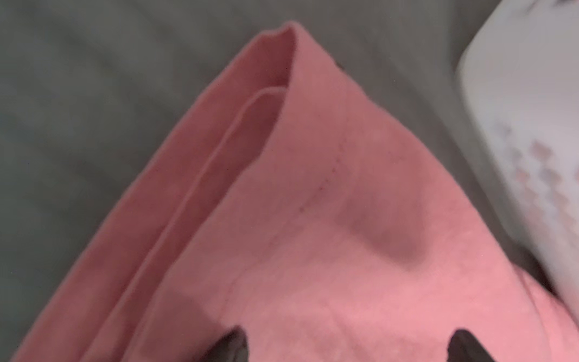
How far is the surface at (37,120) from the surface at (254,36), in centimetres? The distance is about 4.4cm.
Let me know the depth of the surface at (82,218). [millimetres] Somewhere near 80mm.
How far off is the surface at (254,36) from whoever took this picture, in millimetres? Approximately 83mm.
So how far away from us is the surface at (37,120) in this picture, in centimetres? Roughly 7.2cm from the viewpoint.
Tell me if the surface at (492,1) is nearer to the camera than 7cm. no
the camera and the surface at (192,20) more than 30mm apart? yes
